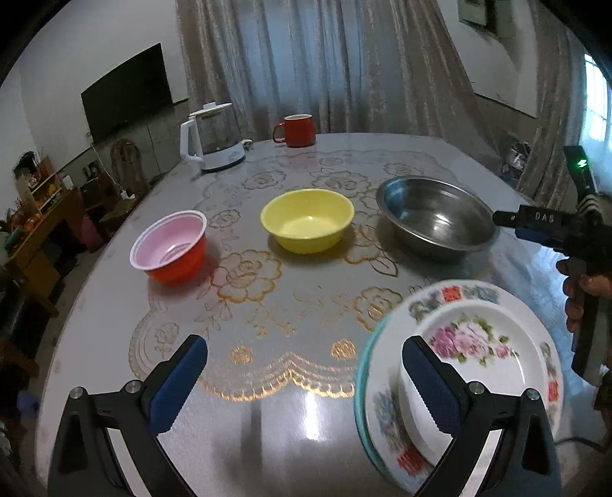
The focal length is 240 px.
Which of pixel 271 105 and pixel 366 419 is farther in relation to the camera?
pixel 271 105

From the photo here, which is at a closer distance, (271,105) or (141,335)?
(141,335)

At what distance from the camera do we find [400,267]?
26.2 cm

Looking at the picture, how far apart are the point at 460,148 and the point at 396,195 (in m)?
1.726

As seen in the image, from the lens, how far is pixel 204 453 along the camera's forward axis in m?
0.136

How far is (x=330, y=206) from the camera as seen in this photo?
0.320 metres

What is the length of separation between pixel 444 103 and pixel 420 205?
1642 mm

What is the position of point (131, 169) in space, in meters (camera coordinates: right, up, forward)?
(-1.586, 0.893, 1.576)

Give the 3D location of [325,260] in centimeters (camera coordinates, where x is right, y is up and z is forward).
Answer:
(2.5, 0.8, 28.2)

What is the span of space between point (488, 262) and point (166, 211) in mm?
583

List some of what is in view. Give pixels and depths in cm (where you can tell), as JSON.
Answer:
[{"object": "white kettle", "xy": [212, 138], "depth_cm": 50.0}, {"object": "lace mat", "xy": [268, 306]}, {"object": "red mug", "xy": [297, 130], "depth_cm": 57.1}]

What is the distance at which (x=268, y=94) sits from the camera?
1.360 meters

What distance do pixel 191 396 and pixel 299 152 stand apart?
1.921ft

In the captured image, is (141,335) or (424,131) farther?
(424,131)

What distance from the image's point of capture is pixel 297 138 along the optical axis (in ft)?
1.924

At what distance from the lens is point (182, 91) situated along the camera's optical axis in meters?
1.277

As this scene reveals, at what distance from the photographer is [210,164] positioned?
0.527 m

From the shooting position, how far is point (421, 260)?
10.50 inches
